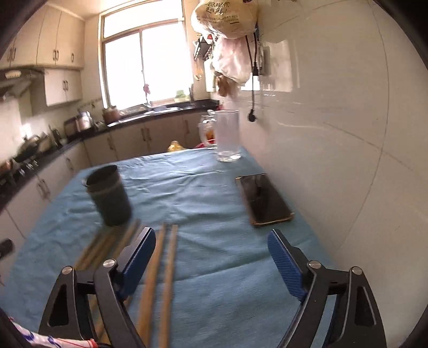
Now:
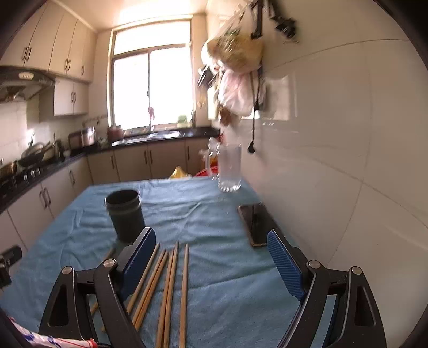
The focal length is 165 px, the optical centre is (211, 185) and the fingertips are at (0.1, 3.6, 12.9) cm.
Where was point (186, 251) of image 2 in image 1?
[173, 233]
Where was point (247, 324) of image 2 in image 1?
[242, 329]
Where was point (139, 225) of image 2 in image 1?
[123, 205]
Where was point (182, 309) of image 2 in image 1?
[164, 307]
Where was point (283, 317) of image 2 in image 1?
[284, 317]
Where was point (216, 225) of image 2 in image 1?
[210, 201]
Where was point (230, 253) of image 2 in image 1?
[227, 234]
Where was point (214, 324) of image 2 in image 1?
[202, 328]
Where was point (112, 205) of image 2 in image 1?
[90, 185]
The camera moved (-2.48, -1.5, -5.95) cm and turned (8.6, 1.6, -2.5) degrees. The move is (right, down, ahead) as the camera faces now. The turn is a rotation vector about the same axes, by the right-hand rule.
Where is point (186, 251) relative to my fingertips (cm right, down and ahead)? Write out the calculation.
Same point in image 1: (173, 233)
Lens distortion: small
With the camera's turn undone = (173, 233) rotated by (-8.6, -1.6, 2.5) degrees = (163, 260)
Parallax in x = 163 − 186 = -23 px
Pixels from centre = 163 − 211 = -48 px
Depth = (focal length × move right − pixels from centre × move ahead) ÷ parallax = (165 × (-2.48) − (-48) × (-5.95)) ÷ (-23) = (-409.2 − 285.6) ÷ (-23) = -694.8 ÷ (-23) = 30.2 cm
Right of the camera ≈ -4.9 cm
Down from the camera ≈ 13.0 cm
From the fingertips = (right, down, depth) − fingertips = (-4.9, 13.0, 30.2) − (0.1, 3.6, 12.9) = (-5.0, 9.4, 17.3) cm
Between the fingers? no
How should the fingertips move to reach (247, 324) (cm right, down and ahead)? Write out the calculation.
Same point in image 1: (242, 329)
Lens distortion: large, but it has little effect on this depth
With the camera's turn undone = (242, 329) rotated by (-8.6, -1.6, 2.5) degrees = (234, 380)
Parallax in y = 380 − 324 = 56 px
Pixels from centre = 380 − 185 = 195 px
Depth = (focal length × move down − pixels from centre × move ahead) ÷ parallax = (165 × (-1.5) − 195 × (-5.95)) ÷ 56 = (-247.5 − (-1160.25)) ÷ 56 = 912.75 ÷ 56 = 16.3 cm
Right of the camera ≈ 5.0 cm
Down from the camera ≈ 19.4 cm
From the fingertips = (right, down, depth) − fingertips = (5.0, 19.4, 16.3) − (0.1, 3.6, 12.9) = (4.9, 15.8, 3.4) cm
Between the fingers? no
